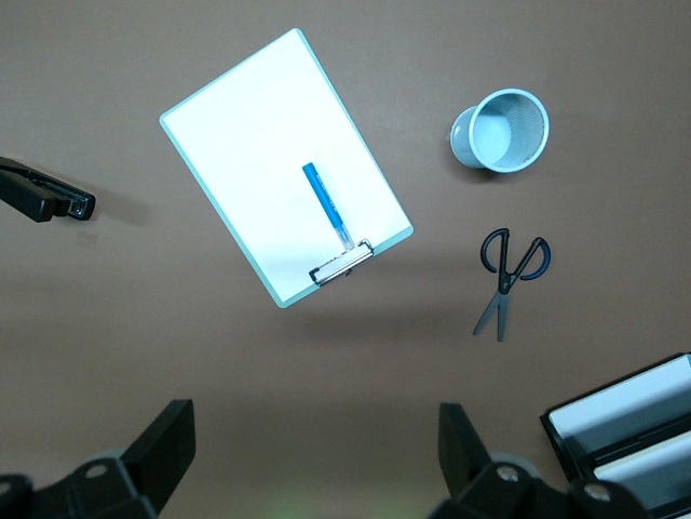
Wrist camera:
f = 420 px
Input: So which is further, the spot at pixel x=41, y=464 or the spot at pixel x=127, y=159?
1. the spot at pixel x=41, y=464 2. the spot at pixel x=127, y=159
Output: 1. the spot at pixel x=41, y=464
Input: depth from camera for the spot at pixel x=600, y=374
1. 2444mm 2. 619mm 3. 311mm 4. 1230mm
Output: 2. 619mm
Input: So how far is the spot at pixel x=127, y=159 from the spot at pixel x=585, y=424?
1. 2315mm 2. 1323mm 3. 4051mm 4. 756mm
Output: 4. 756mm
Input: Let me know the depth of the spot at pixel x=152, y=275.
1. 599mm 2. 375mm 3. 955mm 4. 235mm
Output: 1. 599mm
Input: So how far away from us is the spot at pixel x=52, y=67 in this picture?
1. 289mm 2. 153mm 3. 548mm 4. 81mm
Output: 3. 548mm
